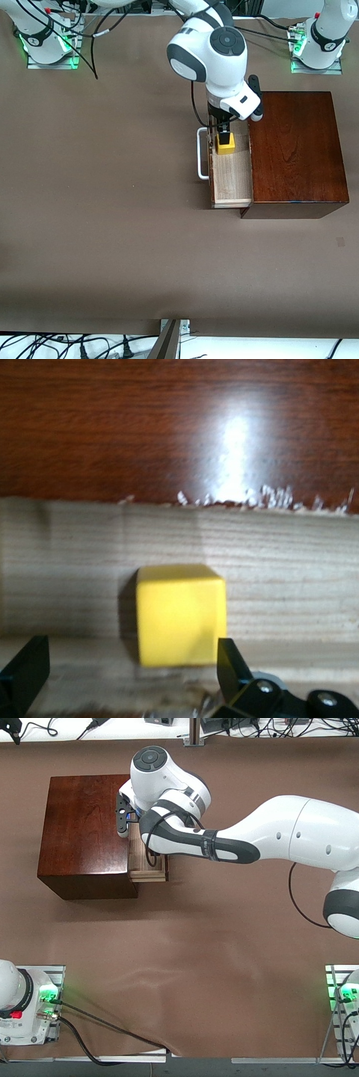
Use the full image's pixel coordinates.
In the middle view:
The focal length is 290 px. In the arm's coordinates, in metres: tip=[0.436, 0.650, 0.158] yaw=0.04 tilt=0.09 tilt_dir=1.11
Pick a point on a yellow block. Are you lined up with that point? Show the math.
Yellow block: pixel (179, 613)
Going straight down, the gripper lands at: (136, 643)
Gap right in the picture ≈ 0.025 m
Gap up in the picture ≈ 0.017 m
Picture right, in the arm's axes = (cos(yaw), sin(yaw)) = (cos(0.04), sin(0.04)) = (0.999, 0.040)
Picture up, in the arm's axes = (-sin(yaw), cos(yaw)) = (-0.040, 0.999)
Move = gap right × picture right + gap up × picture up = 0.025 × (0.999, 0.040) + 0.017 × (-0.040, 0.999) = (0.024, 0.018) m
Target = tip + move = (0.436, 0.650) + (0.024, 0.018) = (0.460, 0.668) m
Length of the move = √(0.024² + 0.018²) = 0.030 m
Lined up (within 0.02 m)? 0.030 ≥ 0.02, so no
